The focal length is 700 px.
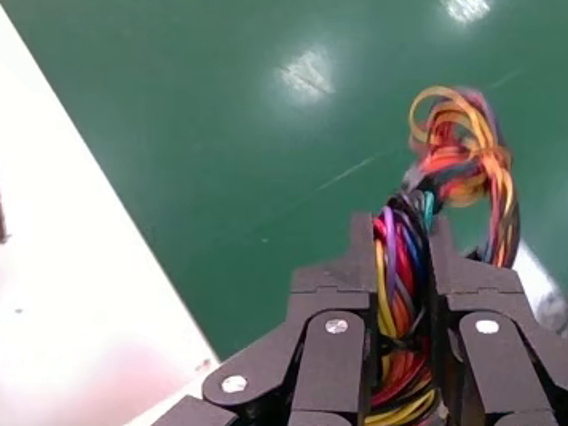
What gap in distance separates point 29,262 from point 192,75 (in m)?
1.095

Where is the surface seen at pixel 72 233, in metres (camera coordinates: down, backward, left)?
(0.018, -0.610, 0.177)

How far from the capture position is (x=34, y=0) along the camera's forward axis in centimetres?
159.4

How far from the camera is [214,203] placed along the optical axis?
1.473 meters

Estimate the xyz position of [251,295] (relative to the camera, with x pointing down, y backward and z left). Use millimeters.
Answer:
(165, -1386, 61)

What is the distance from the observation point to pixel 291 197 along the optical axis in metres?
1.538

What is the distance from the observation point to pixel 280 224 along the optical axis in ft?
4.894

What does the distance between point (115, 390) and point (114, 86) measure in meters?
1.087

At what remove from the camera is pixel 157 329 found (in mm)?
595

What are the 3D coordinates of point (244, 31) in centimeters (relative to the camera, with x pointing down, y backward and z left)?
(-44.9, -174.8, 9.2)

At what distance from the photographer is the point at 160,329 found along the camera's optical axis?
1.955 feet

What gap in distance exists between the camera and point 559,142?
65.41 inches

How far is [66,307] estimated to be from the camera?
0.580 metres

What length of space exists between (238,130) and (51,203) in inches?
38.88

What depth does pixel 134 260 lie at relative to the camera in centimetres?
61.8

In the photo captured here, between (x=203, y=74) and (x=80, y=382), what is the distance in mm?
1170
